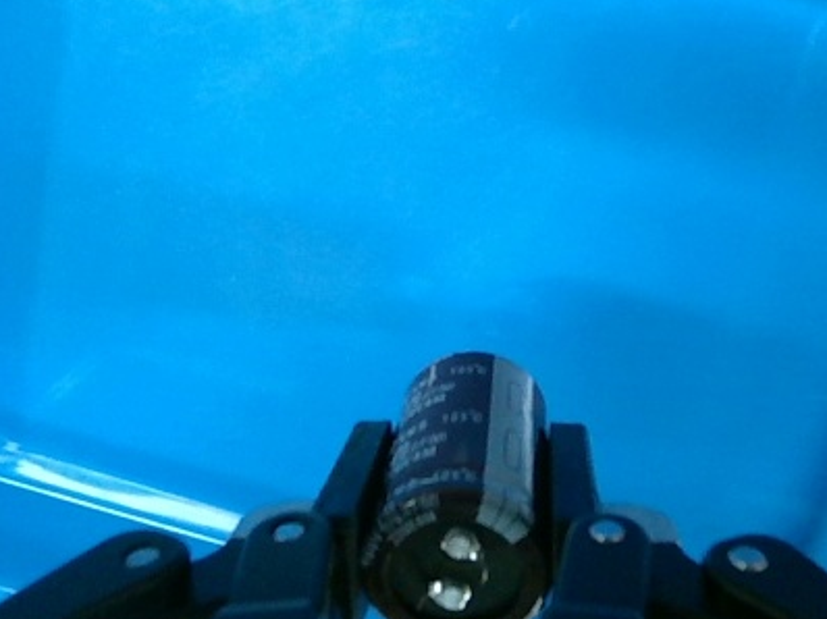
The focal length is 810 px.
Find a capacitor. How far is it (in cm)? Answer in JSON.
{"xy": [454, 553], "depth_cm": 12.4}
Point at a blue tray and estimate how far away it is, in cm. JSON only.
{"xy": [296, 65], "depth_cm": 22.4}
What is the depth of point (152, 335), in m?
0.248
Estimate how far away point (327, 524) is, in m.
0.120
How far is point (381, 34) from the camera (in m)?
0.221
